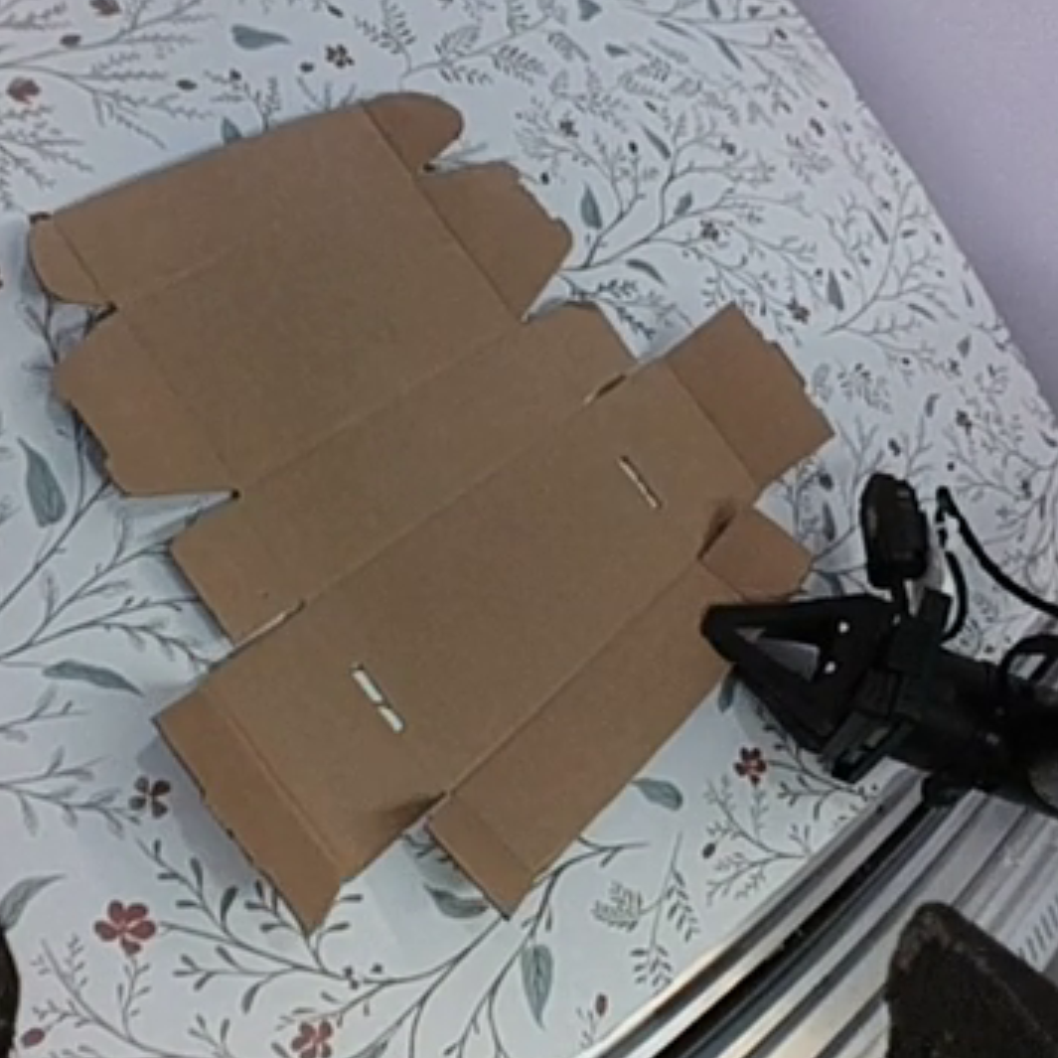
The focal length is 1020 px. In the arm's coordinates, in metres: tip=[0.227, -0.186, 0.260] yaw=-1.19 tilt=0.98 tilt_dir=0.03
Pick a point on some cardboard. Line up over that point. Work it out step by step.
Cardboard: at (490, 517)
Where the gripper would land: (94, 923)
Offset right in the image ~ 0.149 m
Offset up in the image ~ 0.176 m
Image right, in the arm's axes = (cos(yaw), sin(yaw)) = (cos(-1.19), sin(-1.19)) = (0.372, -0.928)
Image up, in the arm's axes = (-sin(yaw), cos(yaw)) = (0.928, 0.372)
Move = offset right * image right + offset up * image up = 0.149 * (0.372, -0.928) + 0.176 * (0.928, 0.372) = (0.219, -0.073) m
Target = tip + move = (0.227, -0.186) + (0.219, -0.073) = (0.446, -0.259) m
Length of the move = sqrt(0.219**2 + (-0.073)**2) = 0.231 m
Lined up before the move (within 0.02 m)? 0.231 >= 0.02, so no
